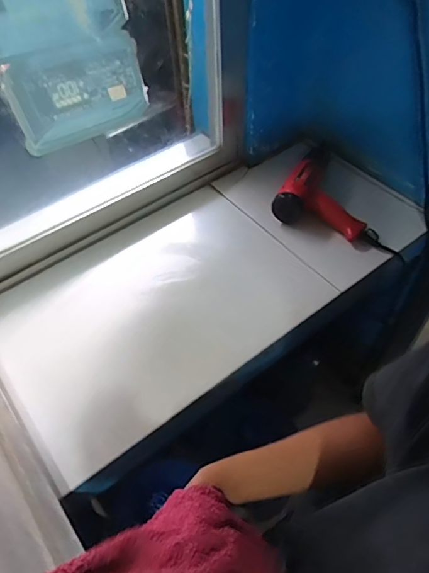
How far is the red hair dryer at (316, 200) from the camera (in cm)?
97.3
